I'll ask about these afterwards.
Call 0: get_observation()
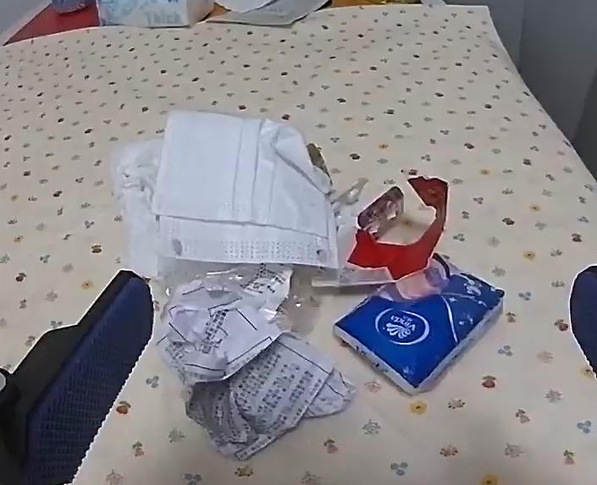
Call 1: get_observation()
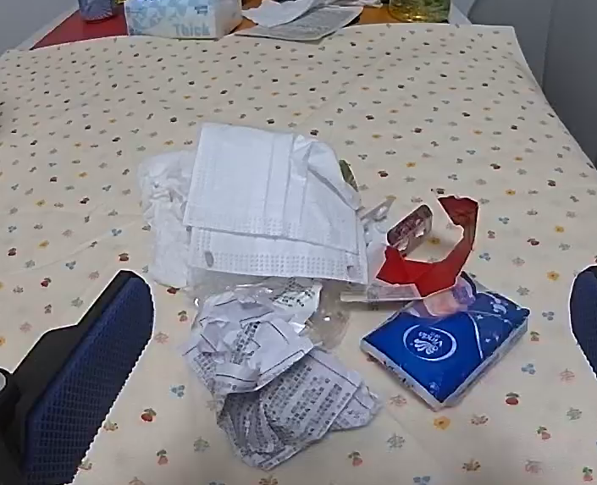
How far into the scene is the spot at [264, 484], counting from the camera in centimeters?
21.7
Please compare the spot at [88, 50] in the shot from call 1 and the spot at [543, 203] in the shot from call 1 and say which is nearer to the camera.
spot at [543, 203] in the shot from call 1
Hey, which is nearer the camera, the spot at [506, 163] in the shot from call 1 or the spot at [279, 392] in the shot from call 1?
spot at [279, 392] in the shot from call 1
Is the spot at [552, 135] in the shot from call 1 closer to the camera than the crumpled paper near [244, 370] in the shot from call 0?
no
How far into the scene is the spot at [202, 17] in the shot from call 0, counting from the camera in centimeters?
62.0
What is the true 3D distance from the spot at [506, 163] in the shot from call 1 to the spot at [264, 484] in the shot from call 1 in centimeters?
30.1
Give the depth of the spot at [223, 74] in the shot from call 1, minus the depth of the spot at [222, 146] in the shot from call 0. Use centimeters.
24.8
